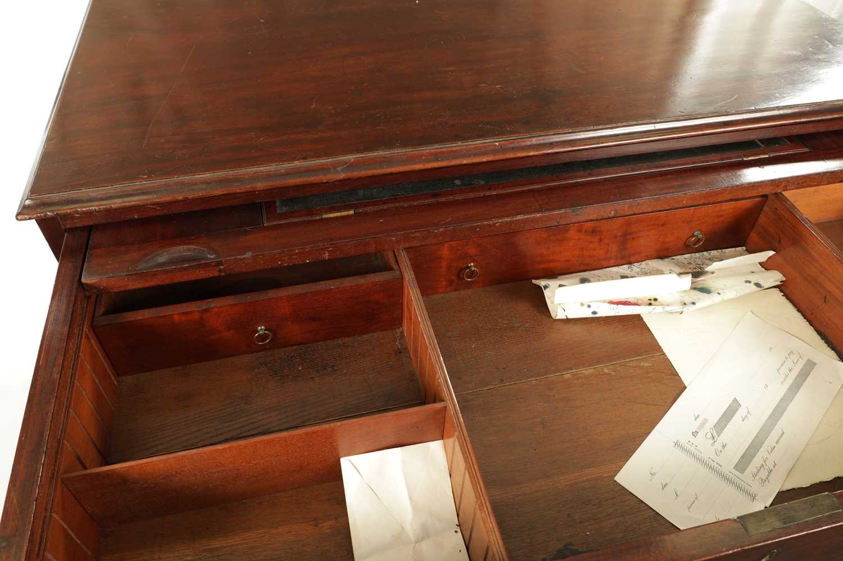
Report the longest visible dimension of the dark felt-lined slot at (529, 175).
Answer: 52.6 cm
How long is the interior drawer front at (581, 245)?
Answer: 34.9 cm
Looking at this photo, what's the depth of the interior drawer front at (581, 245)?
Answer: 97.6 cm
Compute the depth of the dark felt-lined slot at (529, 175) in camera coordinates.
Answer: 94.9 cm
